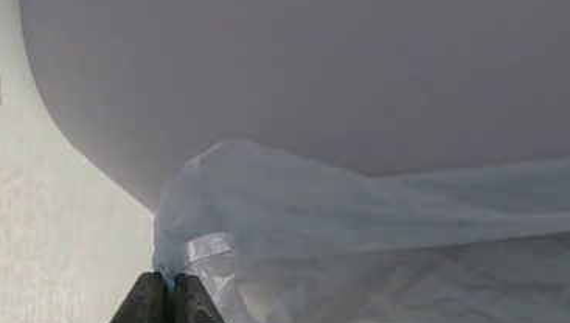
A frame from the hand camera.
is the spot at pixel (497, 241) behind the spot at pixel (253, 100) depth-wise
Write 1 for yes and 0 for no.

0

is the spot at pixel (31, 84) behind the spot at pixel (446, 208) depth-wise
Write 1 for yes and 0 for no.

1

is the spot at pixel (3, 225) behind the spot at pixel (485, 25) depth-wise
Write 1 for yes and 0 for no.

1

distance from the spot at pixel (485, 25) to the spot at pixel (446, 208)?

Around 30 millimeters

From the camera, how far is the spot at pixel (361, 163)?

Around 131 millimeters

